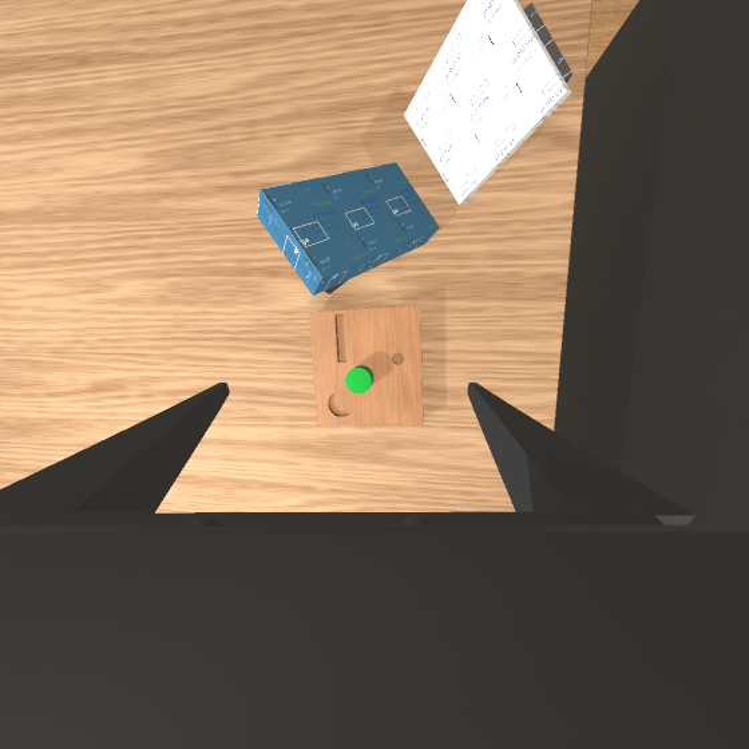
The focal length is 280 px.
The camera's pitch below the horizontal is 80°.
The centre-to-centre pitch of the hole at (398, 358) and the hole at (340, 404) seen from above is 106 millimeters.
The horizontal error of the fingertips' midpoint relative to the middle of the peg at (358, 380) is 55 millimeters.
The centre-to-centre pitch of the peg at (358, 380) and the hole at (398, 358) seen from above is 58 millimeters.
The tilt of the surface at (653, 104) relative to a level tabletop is 90°.
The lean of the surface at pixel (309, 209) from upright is 50°.
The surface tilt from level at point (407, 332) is 0°.
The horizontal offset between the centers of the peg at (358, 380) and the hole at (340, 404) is 50 millimeters.
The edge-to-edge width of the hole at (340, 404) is 38 millimeters.
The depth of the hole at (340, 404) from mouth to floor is 9 millimeters.
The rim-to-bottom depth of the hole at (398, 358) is 13 millimeters.
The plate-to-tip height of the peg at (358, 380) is 31 millimeters.
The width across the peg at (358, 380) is 35 millimeters.
